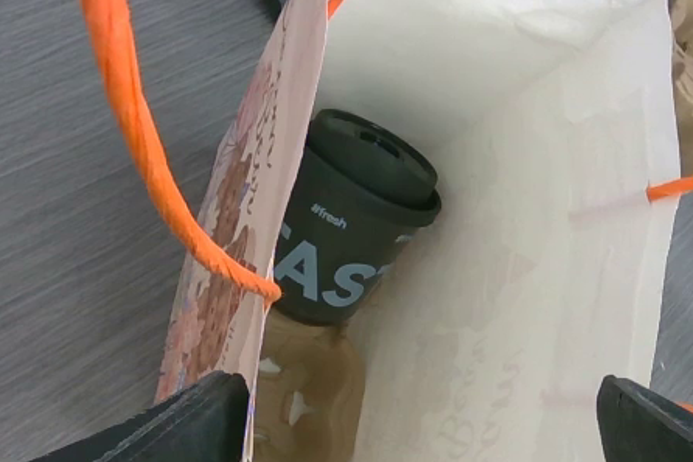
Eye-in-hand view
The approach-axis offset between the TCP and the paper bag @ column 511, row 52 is 16.4cm.
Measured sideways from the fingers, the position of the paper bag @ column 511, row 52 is 3.7cm right.
